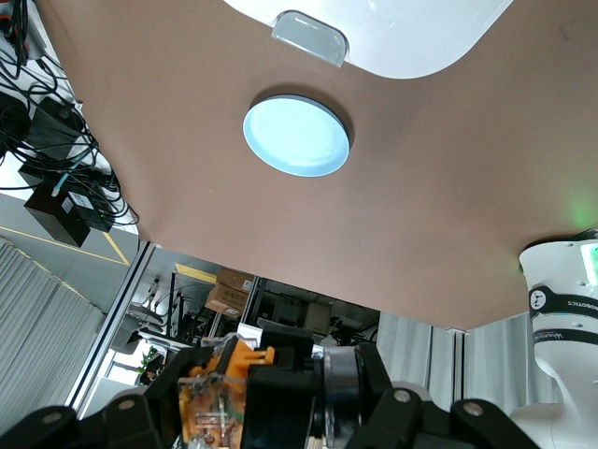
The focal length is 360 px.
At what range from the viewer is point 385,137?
59.0 centimetres

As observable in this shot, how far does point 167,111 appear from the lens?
662 millimetres

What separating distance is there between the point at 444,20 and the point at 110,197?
1.019 m

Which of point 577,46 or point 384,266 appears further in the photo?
point 384,266

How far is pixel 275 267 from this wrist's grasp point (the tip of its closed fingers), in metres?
1.042

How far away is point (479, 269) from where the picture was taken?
89.5 centimetres

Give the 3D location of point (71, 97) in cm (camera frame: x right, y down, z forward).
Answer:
(-45.2, -25.2, 70.5)

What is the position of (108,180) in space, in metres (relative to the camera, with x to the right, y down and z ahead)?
(-0.514, -0.123, 0.960)

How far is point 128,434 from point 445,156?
60.0 cm

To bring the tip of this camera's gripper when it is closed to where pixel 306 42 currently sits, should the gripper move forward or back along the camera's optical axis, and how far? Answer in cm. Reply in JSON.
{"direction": "forward", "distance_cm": 14.2}

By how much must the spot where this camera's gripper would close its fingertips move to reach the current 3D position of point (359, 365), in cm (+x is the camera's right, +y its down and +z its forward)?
(3.3, -0.7, -2.7)

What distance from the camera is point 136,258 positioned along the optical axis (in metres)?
1.287

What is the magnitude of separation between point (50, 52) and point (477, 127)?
0.706 m

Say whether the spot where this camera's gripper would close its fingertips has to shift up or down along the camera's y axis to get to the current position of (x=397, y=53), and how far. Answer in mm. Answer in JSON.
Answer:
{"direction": "up", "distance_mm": 204}

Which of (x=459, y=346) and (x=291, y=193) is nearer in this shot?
(x=291, y=193)

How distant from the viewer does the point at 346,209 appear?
0.802 m

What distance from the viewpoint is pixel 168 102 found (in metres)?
0.638

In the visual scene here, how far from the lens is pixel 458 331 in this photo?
1.310m

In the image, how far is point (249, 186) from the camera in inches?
32.10

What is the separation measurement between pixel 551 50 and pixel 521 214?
34.4cm

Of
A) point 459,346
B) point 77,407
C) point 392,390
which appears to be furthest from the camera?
point 459,346

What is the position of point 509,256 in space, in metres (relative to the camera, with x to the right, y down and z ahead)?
(0.471, 0.070, 0.812)

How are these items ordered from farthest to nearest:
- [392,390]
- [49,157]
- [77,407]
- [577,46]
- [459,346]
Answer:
[459,346]
[77,407]
[49,157]
[577,46]
[392,390]

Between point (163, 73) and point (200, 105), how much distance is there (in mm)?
75

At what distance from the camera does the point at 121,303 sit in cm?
122.9

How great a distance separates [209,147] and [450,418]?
695 millimetres

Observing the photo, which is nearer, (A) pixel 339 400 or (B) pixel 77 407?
(A) pixel 339 400
